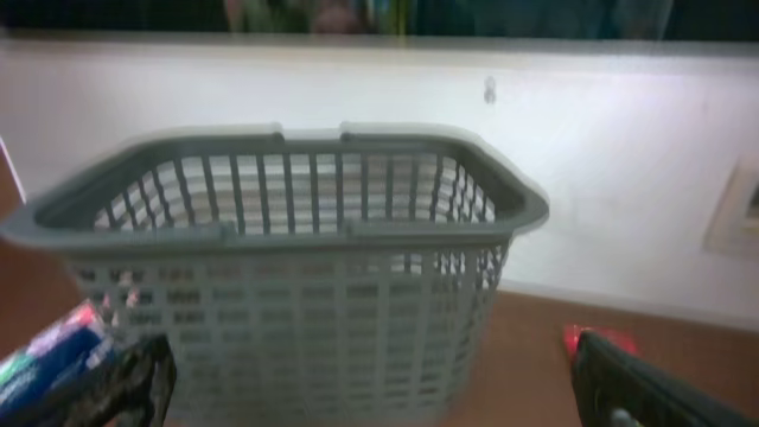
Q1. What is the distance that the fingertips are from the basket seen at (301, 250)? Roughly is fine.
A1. Approximately 19cm.

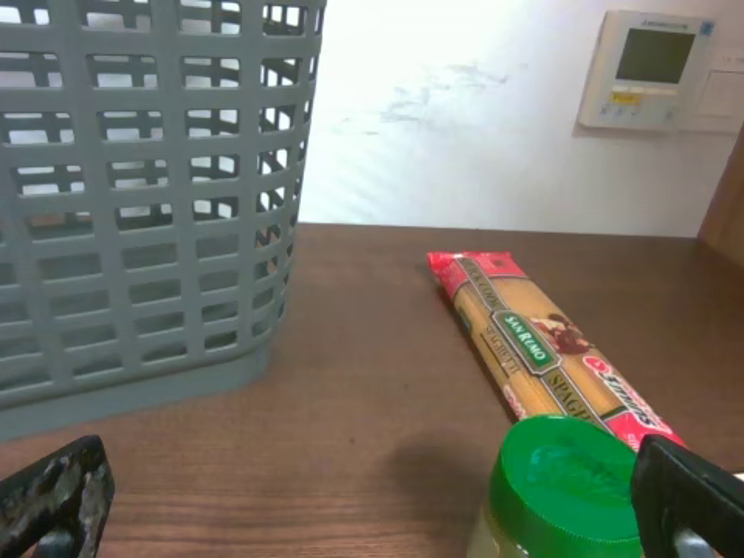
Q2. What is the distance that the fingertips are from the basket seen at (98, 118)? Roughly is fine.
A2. Approximately 20cm.

